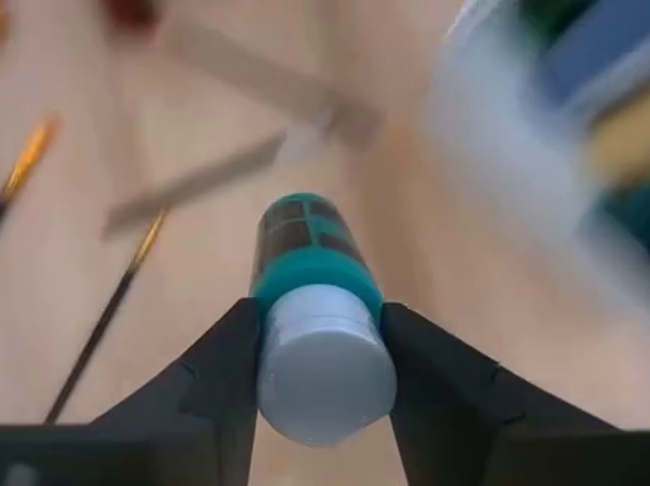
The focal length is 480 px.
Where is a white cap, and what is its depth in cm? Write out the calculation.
Position in the image: (326, 385)
Edges: (284, 294), (349, 436)
Size in the image = √((349 - 284)² + (436 - 294)²) = 156 px
Physical size ≈ 3.0 cm
Depth = focal length × physical size / size in the image = 480 × 3.0 / 156 = 9.2 cm
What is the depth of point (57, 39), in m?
0.27
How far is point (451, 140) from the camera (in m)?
0.28
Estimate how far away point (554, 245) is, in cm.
27.4
